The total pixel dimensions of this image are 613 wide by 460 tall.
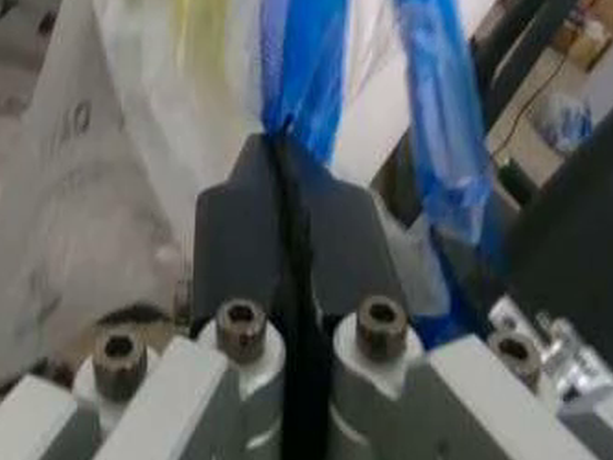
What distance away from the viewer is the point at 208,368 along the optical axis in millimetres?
78

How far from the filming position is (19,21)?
374mm

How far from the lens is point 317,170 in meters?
0.128

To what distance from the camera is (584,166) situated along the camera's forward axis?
32.77 inches

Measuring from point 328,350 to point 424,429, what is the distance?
1.9 cm

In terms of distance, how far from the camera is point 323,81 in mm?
144

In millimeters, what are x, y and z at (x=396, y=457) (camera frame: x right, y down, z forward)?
(12, 24, 90)

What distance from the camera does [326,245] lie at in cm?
10.9

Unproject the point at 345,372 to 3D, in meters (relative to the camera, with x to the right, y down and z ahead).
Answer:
(0.005, 0.015, 0.090)

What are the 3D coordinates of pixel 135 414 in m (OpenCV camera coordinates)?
(-0.021, 0.017, 0.071)

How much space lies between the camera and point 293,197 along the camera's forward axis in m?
0.121

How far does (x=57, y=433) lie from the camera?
7.1cm

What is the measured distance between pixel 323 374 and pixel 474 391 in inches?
1.07

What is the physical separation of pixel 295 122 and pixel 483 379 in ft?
0.248

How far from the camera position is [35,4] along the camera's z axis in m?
0.372

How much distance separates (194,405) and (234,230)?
42 millimetres
